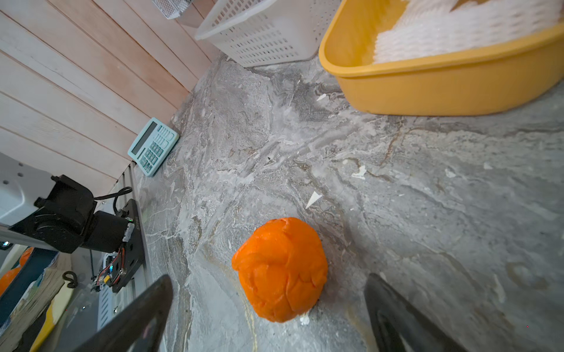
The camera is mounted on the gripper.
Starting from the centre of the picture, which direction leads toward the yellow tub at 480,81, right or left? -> right
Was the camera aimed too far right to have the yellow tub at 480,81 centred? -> no
